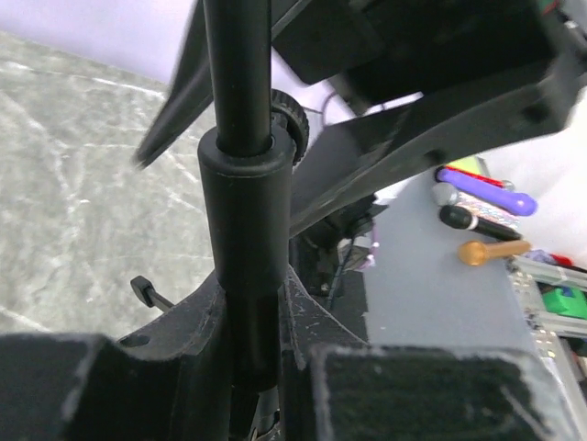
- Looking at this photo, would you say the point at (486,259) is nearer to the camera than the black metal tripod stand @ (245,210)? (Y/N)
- N.
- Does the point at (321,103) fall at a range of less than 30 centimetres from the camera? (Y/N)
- N.
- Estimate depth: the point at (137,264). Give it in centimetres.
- 47.6 centimetres.
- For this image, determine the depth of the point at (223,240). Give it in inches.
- 3.3 inches.
